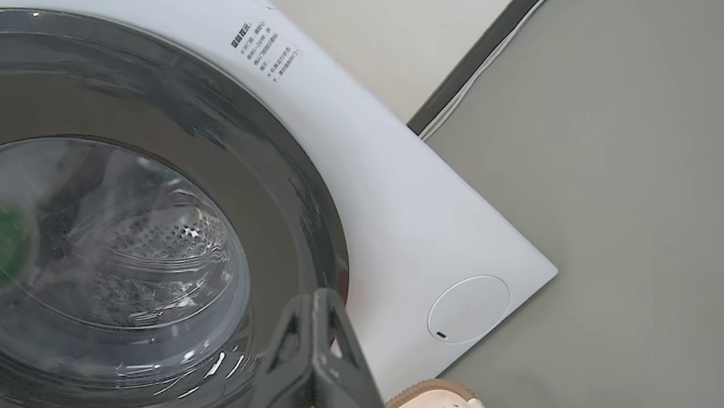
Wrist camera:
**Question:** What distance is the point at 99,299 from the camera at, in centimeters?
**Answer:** 42.8 centimeters or so.

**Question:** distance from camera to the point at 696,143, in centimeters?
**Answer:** Around 50.7 centimeters.

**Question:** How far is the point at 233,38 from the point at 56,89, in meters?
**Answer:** roughly 0.133 meters

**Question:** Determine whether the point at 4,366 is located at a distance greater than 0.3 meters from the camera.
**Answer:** Yes.

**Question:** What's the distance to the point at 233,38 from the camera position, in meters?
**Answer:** Close to 0.323 meters.

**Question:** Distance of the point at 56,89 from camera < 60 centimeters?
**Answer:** Yes.

